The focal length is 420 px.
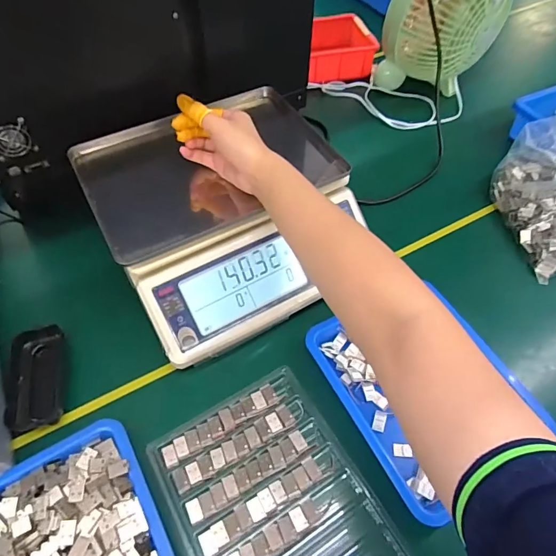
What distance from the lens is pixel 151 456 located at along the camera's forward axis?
404 mm

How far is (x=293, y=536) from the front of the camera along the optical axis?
1.200 ft

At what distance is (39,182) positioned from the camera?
0.553 metres

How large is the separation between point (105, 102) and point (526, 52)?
47.15 inches

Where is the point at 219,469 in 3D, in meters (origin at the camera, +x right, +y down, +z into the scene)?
(-0.056, 0.183, 0.397)

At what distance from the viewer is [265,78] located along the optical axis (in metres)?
0.640

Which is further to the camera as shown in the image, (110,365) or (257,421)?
(110,365)

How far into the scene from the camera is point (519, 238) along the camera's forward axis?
0.564 metres

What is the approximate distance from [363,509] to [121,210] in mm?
404

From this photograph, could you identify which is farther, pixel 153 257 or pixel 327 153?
pixel 327 153

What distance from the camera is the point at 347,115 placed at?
2.452 feet

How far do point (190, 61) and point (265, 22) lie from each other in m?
0.123

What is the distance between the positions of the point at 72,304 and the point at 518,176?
644 mm

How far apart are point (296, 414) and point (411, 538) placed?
0.146 metres

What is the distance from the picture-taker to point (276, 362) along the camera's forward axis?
473 mm

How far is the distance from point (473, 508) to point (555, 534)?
0.128 feet

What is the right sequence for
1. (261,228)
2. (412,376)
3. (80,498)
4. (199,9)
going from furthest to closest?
(199,9)
(261,228)
(80,498)
(412,376)

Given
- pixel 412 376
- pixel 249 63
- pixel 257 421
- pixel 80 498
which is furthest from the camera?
pixel 249 63

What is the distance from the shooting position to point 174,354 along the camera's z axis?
434mm

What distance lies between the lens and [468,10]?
0.624 m

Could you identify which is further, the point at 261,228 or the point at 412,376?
the point at 261,228

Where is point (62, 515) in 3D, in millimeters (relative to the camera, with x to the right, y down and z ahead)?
(-184, 203, 355)

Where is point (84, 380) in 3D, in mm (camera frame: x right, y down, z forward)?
(-214, 113, 458)
